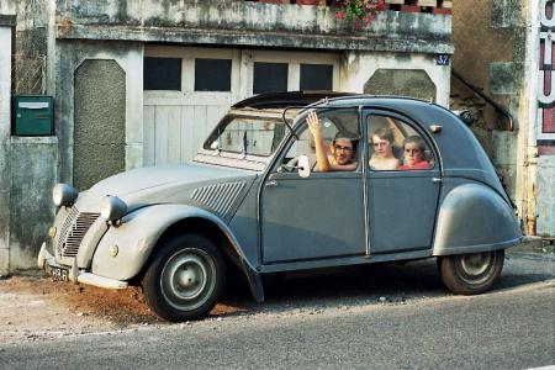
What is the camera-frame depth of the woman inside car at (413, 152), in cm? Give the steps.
Edge pixels: (415, 135), (415, 169)
Actual size parallel to the image plane ≈ 31.8 cm
Size in the image = 169 - 135 = 34 px
Focal length ≈ 1070 px
Distance = focal length · actual size / size in the image = 1070 · 31.8 / 34 = 1000.8 cm
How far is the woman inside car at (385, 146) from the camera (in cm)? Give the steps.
Edge pixels: (384, 127), (384, 170)
Actual size parallel to the image plane ≈ 38.3 cm
Size in the image = 170 - 127 = 43 px
Distance = focal length · actual size / size in the image = 1070 · 38.3 / 43 = 953.0 cm
